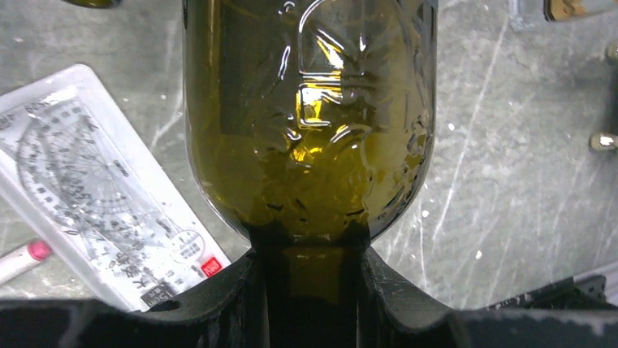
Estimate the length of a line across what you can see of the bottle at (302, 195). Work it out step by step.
Actual span ≈ 5.9 cm
Edge pixels: (205, 195), (414, 195)
Apparent span = 414 - 205 = 209 px
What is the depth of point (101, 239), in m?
0.230
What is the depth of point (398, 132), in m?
0.089
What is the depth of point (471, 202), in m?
0.399
